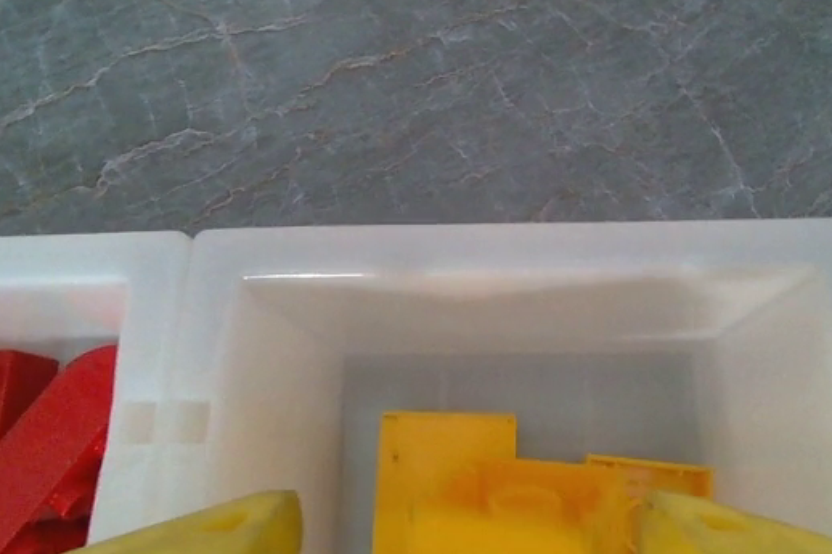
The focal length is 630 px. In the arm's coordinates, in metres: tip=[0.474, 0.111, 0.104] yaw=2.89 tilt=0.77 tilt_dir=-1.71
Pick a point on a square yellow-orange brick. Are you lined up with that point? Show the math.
Square yellow-orange brick: at (428, 447)
Going straight down, the gripper lands at: (502, 505)
Gap right in the image ≈ -0.015 m
Gap up in the image ≈ 0.014 m
Image right, in the arm's axes = (cos(yaw), sin(yaw)) = (cos(2.89), sin(2.89)) = (-0.969, 0.249)
Image up, in the arm's axes = (-sin(yaw), cos(yaw)) = (-0.249, -0.969)
Move = gap right · image right + gap up · image up = -0.015 · (-0.969, 0.249) + 0.014 · (-0.249, -0.969) = (0.011, -0.017) m
New position = tip + move = (0.474, 0.111) + (0.011, -0.017) = (0.485, 0.094) m
Length of the move = √(0.011² + (-0.017)²) = 0.02025 m
Lined up (within 0.02 m)? 0.02025 ≥ 0.02, so no
